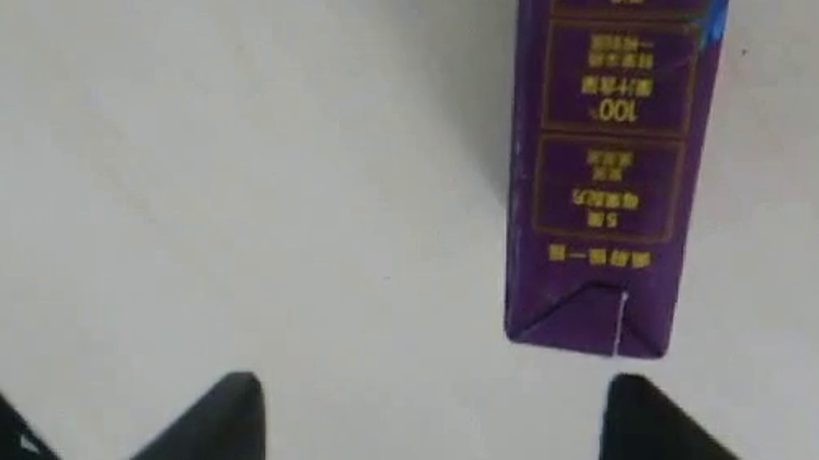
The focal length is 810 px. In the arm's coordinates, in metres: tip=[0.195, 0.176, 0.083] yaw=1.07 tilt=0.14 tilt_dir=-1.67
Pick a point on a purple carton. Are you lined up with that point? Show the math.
Purple carton: at (623, 103)
Going straight down, the gripper lands at: (481, 197)
Offset right in the image ~ 0.027 m
Offset up in the image ~ 0.041 m
Image right, in the arm's axes = (cos(yaw), sin(yaw)) = (cos(1.07), sin(1.07)) = (0.480, 0.877)
Image up, in the arm's axes = (-sin(yaw), cos(yaw)) = (-0.877, 0.480)
Move = offset right * image right + offset up * image up = 0.027 * (0.480, 0.877) + 0.041 * (-0.877, 0.480) = (-0.023, 0.043) m
New position = tip + move = (0.195, 0.176) + (-0.023, 0.043) = (0.172, 0.219) m
Distance to move = sqrt((-0.023)**2 + 0.043**2) = 0.049 m
Lined up (within 0.02 m)? 0.049 >= 0.02, so no
